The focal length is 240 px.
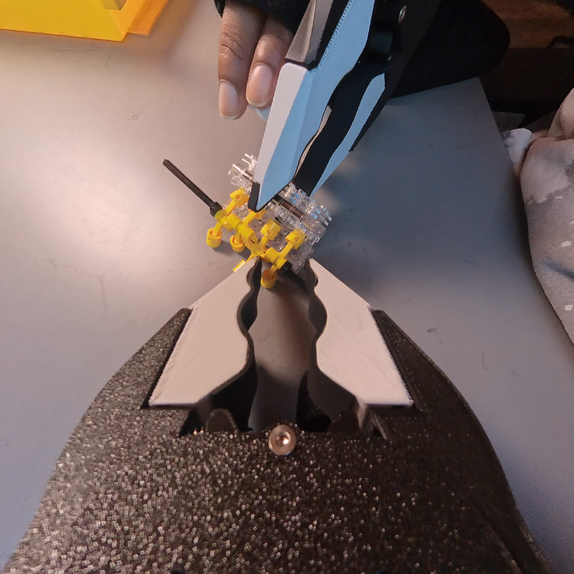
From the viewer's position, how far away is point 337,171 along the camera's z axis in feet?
0.638

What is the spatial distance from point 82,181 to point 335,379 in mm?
238

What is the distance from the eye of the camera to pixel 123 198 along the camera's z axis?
185 millimetres

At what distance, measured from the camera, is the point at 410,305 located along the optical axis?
0.522 feet

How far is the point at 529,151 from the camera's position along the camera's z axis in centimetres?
18.9

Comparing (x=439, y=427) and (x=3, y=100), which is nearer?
(x=439, y=427)

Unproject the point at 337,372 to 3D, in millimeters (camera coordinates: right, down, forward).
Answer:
(15, 25, 71)

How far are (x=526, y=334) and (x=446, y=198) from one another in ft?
0.353

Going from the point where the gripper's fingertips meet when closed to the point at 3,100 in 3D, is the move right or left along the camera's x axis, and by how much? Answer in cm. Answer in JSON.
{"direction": "left", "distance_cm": 25.4}

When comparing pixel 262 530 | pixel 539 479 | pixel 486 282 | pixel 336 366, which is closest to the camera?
pixel 262 530

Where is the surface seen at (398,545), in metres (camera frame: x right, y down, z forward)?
(0.018, 0.042, 0.039)

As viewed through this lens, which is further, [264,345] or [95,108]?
[95,108]

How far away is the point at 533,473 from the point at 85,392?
0.831ft

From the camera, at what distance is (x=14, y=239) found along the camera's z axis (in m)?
0.173

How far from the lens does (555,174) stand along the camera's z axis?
6.35 inches

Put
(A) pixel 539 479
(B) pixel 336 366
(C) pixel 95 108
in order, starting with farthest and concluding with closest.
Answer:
1. (C) pixel 95 108
2. (A) pixel 539 479
3. (B) pixel 336 366

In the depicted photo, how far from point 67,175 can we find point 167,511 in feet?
0.816

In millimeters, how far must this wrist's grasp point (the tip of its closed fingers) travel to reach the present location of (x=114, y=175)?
161

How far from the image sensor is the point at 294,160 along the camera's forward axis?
0.400 feet

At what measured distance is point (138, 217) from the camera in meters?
0.180

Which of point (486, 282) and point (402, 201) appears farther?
point (402, 201)

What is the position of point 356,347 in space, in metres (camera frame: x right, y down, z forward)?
(0.023, 0.020, 0.079)

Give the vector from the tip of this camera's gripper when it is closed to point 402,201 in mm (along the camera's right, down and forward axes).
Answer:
(89, -51, 32)

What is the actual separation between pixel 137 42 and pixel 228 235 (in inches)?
9.71

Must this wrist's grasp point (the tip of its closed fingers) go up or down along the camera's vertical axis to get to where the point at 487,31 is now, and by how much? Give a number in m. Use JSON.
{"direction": "up", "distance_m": 0.219}

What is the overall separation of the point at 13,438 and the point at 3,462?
11 millimetres

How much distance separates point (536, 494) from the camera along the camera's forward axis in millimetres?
126
